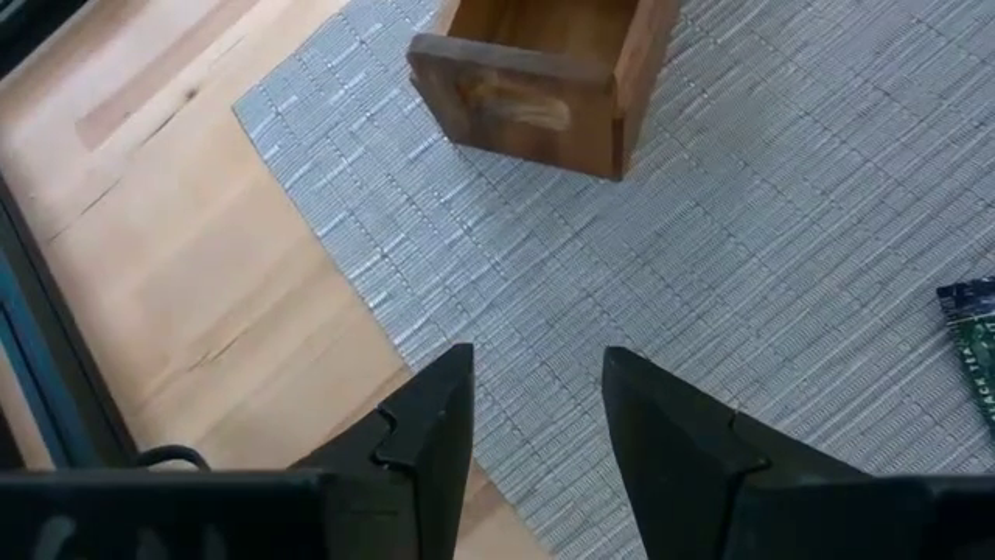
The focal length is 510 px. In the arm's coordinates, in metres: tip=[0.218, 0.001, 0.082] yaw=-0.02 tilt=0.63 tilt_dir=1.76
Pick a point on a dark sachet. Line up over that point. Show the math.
Dark sachet: pixel (966, 297)
Going straight down, the gripper lands at: (564, 393)
Offset right in the picture ≈ 0.137 m
Offset up in the picture ≈ 0.030 m
Picture right, in the arm's axes = (cos(yaw), sin(yaw)) = (cos(-0.02), sin(-0.02)) = (1.000, -0.020)
Picture up, in the arm's axes = (-sin(yaw), cos(yaw)) = (0.020, 1.000)
Move = offset right × picture right + offset up × picture up = 0.137 × (1.000, -0.020) + 0.030 × (0.020, 1.000) = (0.138, 0.027) m
Target = tip + move = (0.218, 0.001) + (0.138, 0.027) = (0.356, 0.028) m
Length of the move = √(0.138² + 0.027²) = 0.141 m
Lined up to begin with (within 0.02 m)? 0.141 ≥ 0.02, so no
